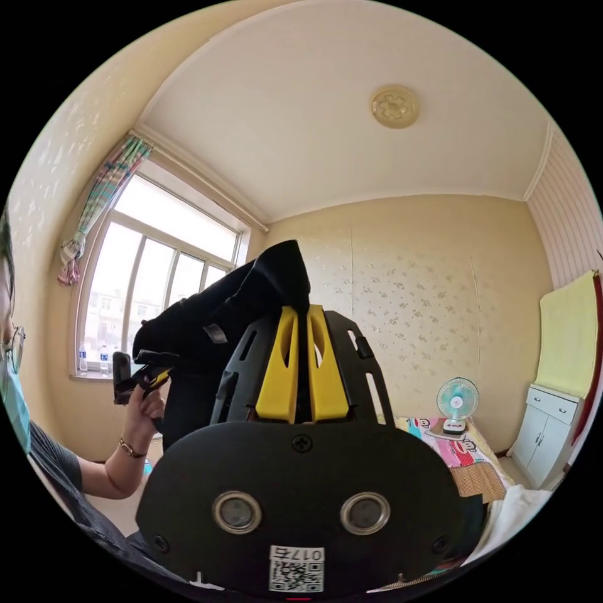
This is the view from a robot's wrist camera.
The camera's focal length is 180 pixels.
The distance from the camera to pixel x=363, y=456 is 0.04 m.
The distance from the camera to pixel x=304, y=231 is 2.01 m.
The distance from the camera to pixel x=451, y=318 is 1.17 m.
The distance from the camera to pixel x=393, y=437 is 0.04 m.
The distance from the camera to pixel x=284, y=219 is 2.20 m.
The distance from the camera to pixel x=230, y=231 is 2.06 m.
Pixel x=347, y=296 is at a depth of 1.63 m.
